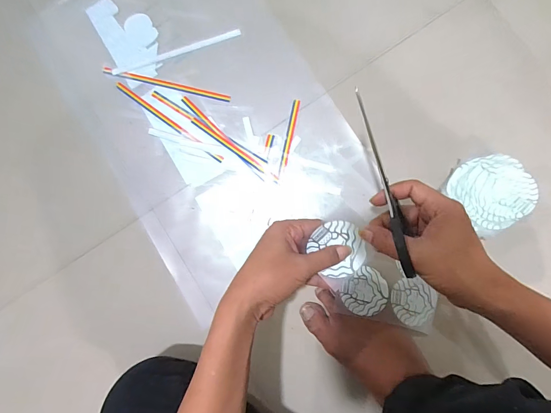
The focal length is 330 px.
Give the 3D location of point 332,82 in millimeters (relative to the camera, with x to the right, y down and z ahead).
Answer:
(87, -188, 502)

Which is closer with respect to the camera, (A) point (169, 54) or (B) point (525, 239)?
(B) point (525, 239)

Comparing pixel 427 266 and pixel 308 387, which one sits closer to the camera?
pixel 427 266

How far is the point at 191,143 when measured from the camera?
52.0 centimetres

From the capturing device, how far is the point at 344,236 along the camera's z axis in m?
0.388

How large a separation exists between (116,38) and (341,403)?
679mm

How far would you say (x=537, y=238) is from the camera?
47.4cm

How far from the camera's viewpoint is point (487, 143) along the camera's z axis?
1.583ft

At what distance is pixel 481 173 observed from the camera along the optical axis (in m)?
0.449

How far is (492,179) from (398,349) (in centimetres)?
26.0

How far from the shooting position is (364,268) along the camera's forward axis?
0.479 meters

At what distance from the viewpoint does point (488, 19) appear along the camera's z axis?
0.485m

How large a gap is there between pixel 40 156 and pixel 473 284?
622 mm

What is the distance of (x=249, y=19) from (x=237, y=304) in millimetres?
434

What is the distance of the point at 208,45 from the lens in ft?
1.708

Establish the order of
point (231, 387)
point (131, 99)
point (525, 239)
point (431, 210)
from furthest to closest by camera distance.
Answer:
point (131, 99)
point (525, 239)
point (431, 210)
point (231, 387)

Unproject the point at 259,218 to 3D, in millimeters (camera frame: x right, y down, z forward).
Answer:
(-26, 18, 509)

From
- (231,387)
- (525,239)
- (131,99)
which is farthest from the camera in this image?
(131,99)

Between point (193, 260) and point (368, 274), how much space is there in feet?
0.877

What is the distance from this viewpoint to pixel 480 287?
306mm

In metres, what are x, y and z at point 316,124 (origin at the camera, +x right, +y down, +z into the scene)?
(0.062, -0.126, 0.506)

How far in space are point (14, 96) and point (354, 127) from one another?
523 millimetres

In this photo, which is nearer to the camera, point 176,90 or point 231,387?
point 231,387
